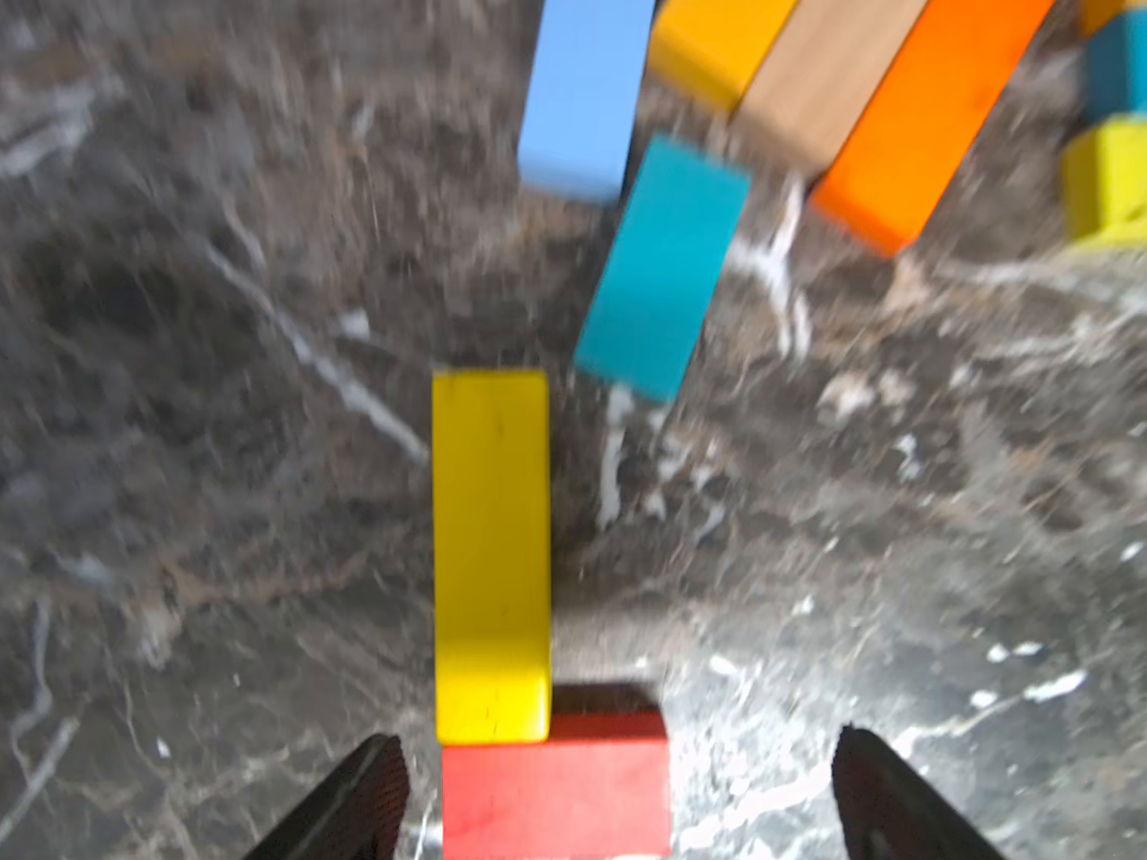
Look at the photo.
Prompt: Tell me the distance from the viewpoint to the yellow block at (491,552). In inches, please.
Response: 5.4 inches

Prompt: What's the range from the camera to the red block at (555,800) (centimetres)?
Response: 13.7 centimetres

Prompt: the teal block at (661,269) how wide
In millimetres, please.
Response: 29 millimetres

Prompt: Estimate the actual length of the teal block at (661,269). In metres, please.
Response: 0.062 metres

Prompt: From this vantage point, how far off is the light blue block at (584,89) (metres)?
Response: 0.139 metres

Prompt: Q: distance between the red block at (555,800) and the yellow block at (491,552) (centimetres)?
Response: 6.3 centimetres

